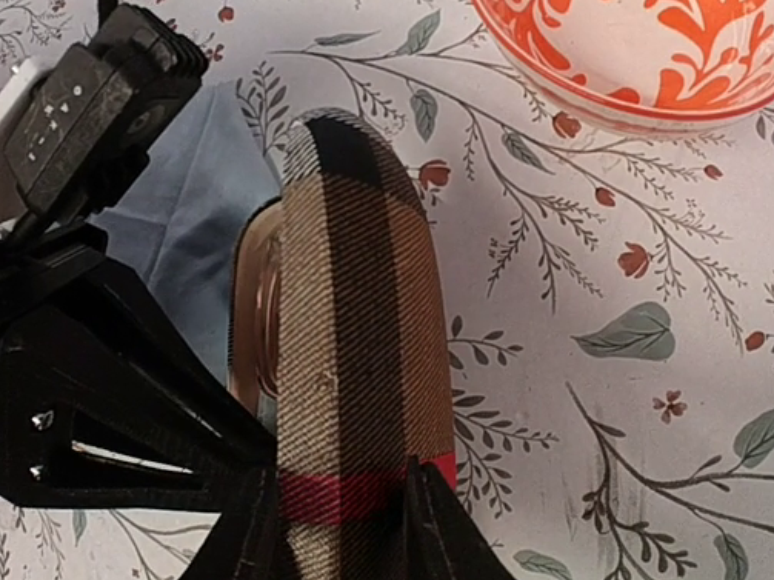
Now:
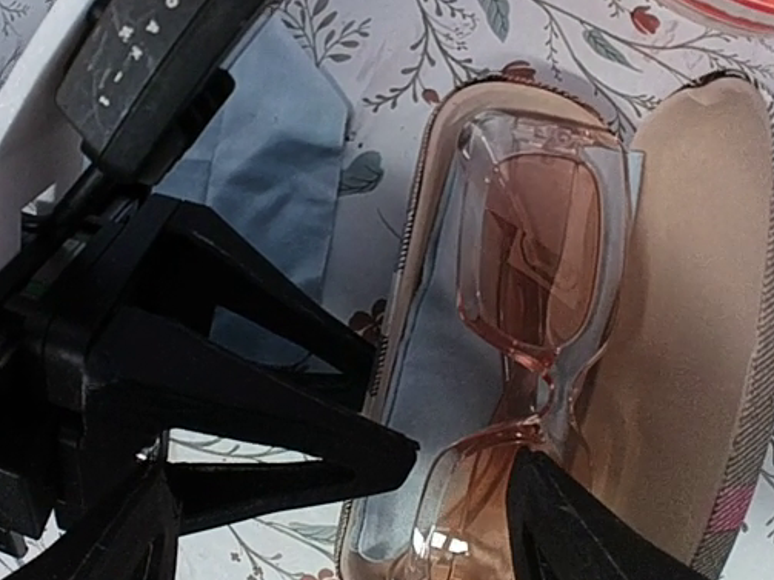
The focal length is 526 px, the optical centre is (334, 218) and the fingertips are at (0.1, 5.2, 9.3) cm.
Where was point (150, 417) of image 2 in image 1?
[42, 385]
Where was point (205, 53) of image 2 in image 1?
[95, 131]
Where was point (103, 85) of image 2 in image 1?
[32, 145]
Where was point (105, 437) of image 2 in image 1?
[10, 393]
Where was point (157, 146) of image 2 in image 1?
[67, 196]
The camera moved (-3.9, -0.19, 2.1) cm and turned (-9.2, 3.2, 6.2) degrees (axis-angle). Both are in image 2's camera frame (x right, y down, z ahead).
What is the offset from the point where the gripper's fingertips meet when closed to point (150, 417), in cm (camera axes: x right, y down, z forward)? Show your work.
In image 1: (42, 385)
Lens distortion: too large to triangulate
Estimated depth ~ 8.8 cm
Right of the camera ~ -3.4 cm
Down from the camera ~ 3.7 cm
From the fingertips = (right, down, depth) - fingertips = (-3.4, 3.7, 8.8) - (0.1, 5.2, 9.3) = (-3.5, -1.5, -0.5) cm
Would the fingertips close on that exact spot? maybe
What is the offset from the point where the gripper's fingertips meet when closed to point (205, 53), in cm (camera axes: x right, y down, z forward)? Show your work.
In image 1: (95, 131)
Lens distortion: too large to triangulate
Estimated depth ~ 7.8 cm
Right of the camera ~ -2.0 cm
Down from the camera ~ -2.6 cm
From the fingertips = (right, down, depth) - fingertips = (-2.0, -2.6, 7.8) - (0.1, 5.2, 9.3) = (-2.1, -7.8, -1.5) cm
Would the fingertips close on that exact spot? no
